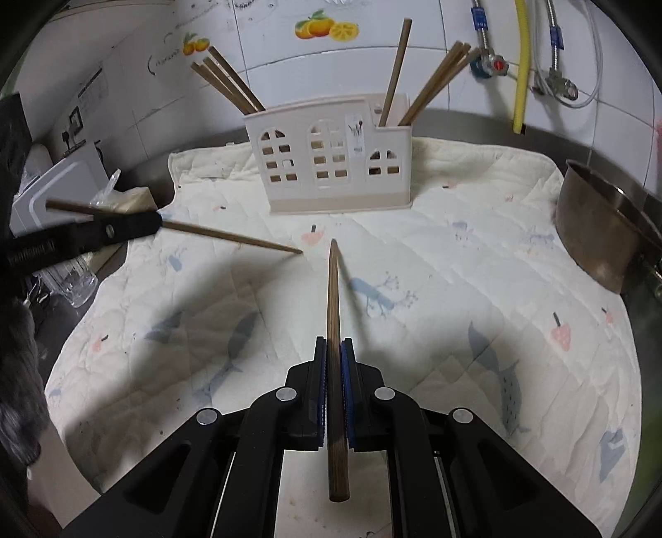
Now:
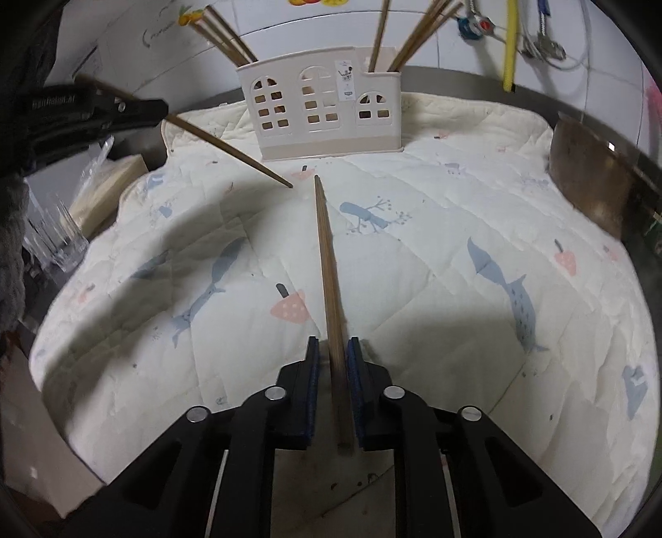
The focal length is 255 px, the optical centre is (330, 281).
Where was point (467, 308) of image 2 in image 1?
[460, 398]
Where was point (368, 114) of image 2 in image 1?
[378, 170]
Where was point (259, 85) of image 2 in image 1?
[266, 136]
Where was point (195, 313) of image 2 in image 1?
[215, 390]
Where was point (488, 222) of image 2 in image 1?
[491, 298]
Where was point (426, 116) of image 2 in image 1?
[435, 163]
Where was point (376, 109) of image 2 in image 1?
[386, 165]
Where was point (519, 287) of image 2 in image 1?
[511, 374]
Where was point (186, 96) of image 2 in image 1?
[192, 129]
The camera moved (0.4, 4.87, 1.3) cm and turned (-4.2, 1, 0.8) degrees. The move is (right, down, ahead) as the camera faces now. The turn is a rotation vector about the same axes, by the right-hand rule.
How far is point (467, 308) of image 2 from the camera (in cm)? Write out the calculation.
Match in image 1: (460, 398)
Lens distortion: too large to triangulate
Depth by eye ≈ 13.1 cm
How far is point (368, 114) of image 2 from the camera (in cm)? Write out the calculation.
Match in image 1: (378, 170)
Lens distortion: too large to triangulate
Depth by eye ≈ 25.3 cm
